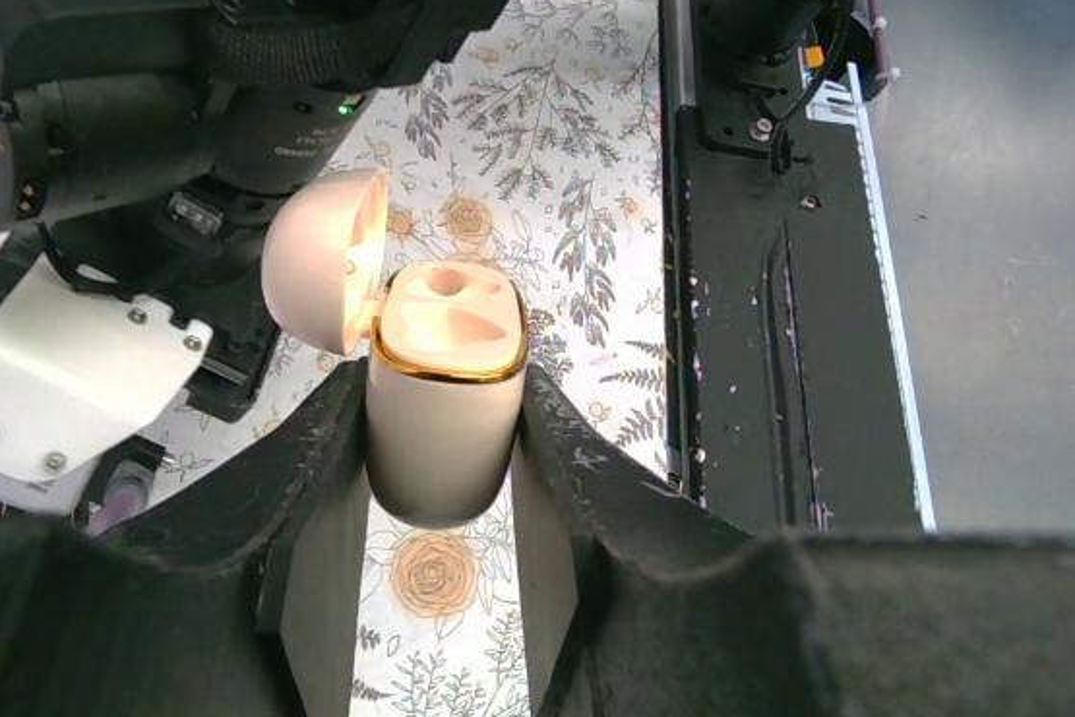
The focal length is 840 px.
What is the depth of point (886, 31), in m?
0.586
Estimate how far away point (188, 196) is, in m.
0.255
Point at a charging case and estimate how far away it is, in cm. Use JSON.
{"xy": [438, 318], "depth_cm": 11.4}
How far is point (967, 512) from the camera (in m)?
0.436
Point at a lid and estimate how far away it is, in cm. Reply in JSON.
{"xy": [324, 239], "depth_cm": 11.3}
